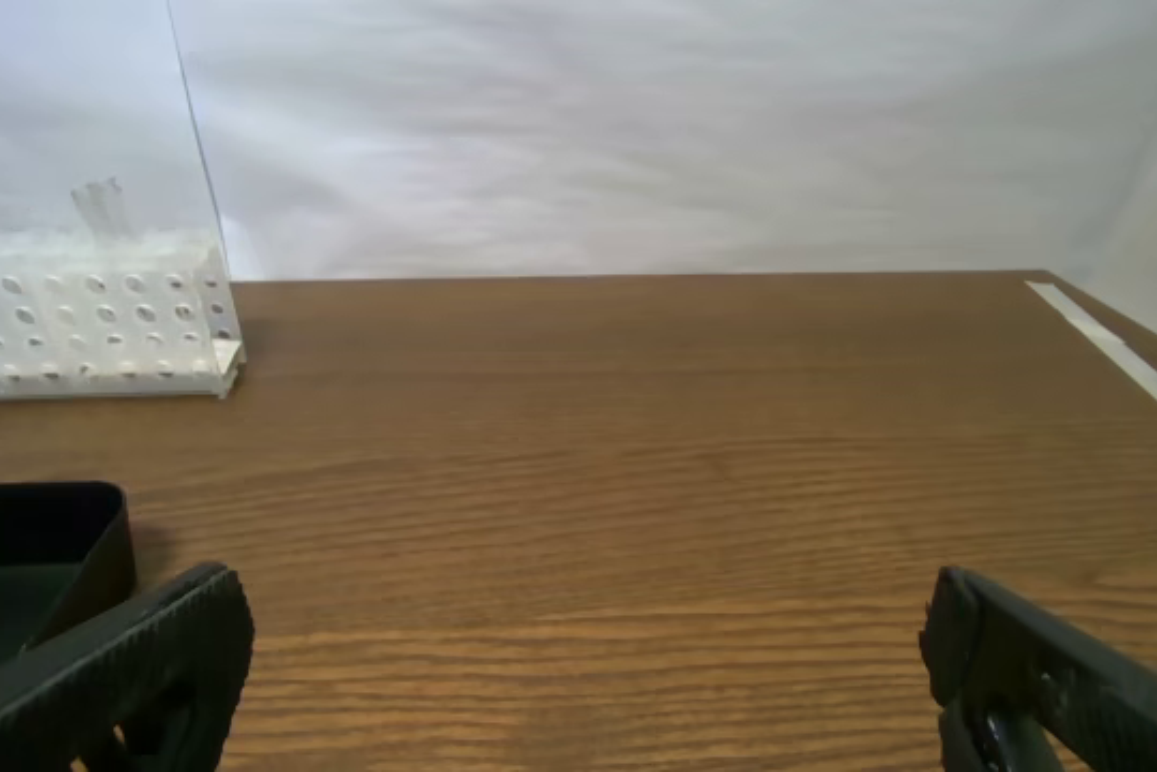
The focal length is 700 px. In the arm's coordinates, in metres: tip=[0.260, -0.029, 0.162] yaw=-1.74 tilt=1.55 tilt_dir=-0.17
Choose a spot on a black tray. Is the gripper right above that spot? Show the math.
Black tray: at (18, 558)
Spot straight below the gripper: below the picture
Gap right in the picture ≈ -0.262 m
Gap up in the picture ≈ 0.165 m
Picture right, in the arm's axes = (cos(yaw), sin(yaw)) = (cos(-1.74), sin(-1.74)) = (-0.168, -0.986)
Picture up, in the arm's axes = (-sin(yaw), cos(yaw)) = (0.986, -0.168)
Move = gap right · picture right + gap up · picture up = -0.262 · (-0.168, -0.986) + 0.165 · (0.986, -0.168) = (0.207, 0.231) m
Goal = tip + move = (0.260, -0.029) + (0.207, 0.231) = (0.467, 0.202) m
Length of the move = √(0.207² + 0.231²) = 0.310 m
Lined up (within 0.02 m)? 0.310 ≥ 0.02, so no
